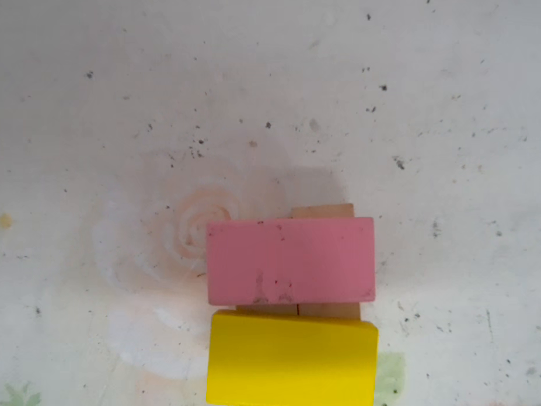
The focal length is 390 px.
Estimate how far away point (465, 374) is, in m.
0.170
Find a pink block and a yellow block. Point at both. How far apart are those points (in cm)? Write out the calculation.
Pink block: at (290, 260), depth ≈ 14.0 cm
Yellow block: at (291, 364), depth ≈ 14.1 cm
Offset in the image plane ≈ 3.5 cm
Depth offset = 14.1 − 14.0 = 0.1 cm
Distance = √(offset in the image plane² + depth offset²) = √(3.5² + 0.1²) = 3.5 cm
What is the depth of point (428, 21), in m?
0.168
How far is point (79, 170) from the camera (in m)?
0.170
